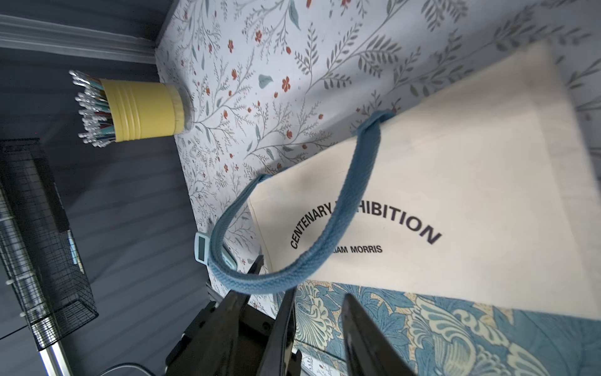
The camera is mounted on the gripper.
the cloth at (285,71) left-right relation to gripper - left
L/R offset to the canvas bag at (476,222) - right by 126 millimeters
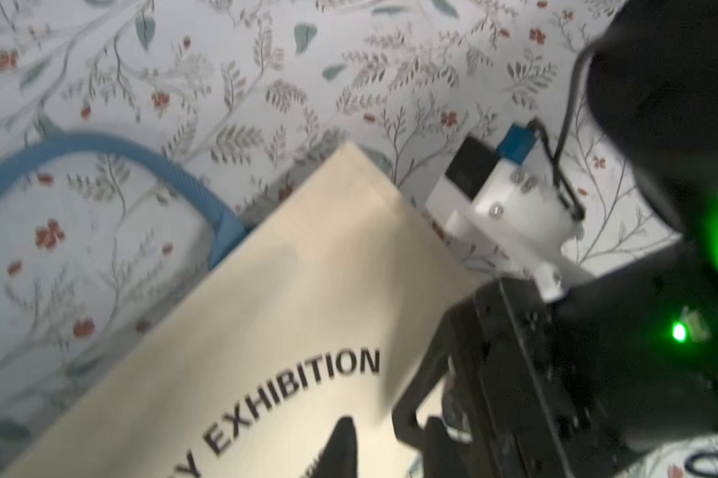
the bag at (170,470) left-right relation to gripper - left
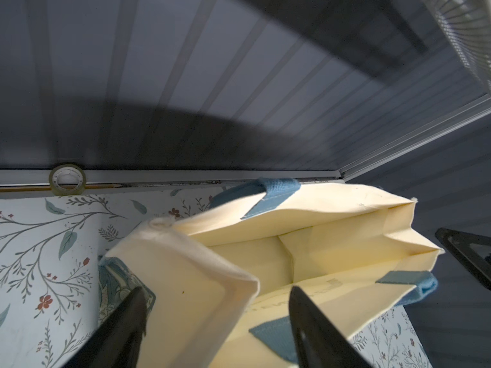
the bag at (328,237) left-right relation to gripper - right
